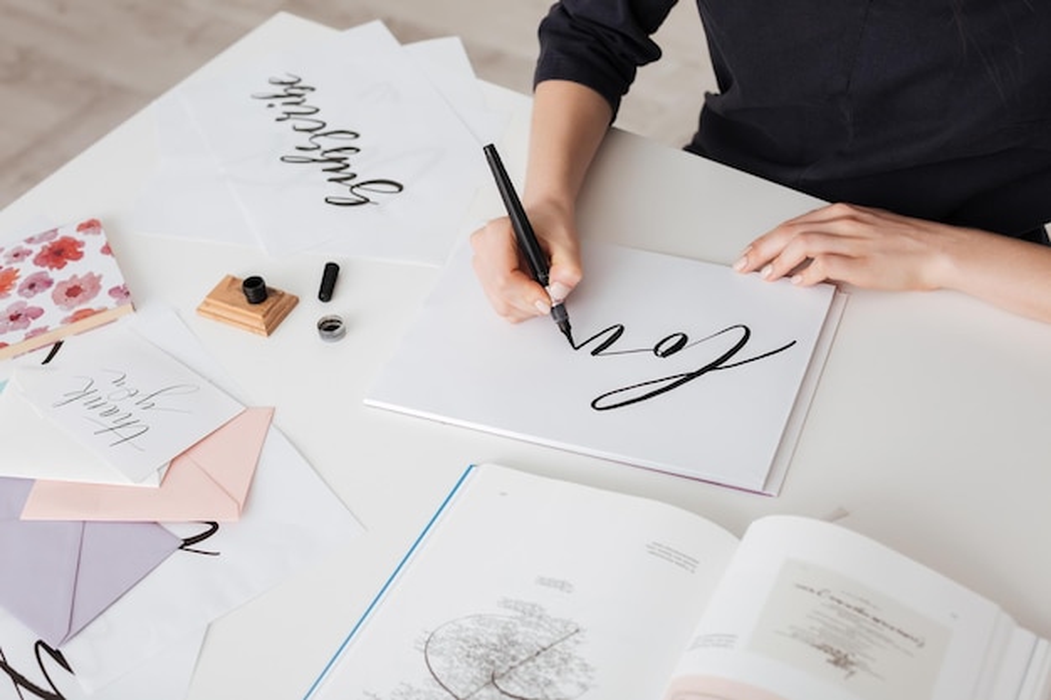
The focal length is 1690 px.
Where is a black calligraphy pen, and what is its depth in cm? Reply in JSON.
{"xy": [526, 237], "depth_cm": 116.8}
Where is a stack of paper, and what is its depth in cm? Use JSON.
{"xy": [328, 150], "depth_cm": 132.7}
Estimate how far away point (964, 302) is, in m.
1.179
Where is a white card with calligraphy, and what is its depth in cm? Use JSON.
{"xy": [628, 366], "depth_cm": 112.4}
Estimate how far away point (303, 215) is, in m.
1.266
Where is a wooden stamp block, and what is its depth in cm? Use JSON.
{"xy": [244, 311], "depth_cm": 117.4}
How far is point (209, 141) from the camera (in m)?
1.340
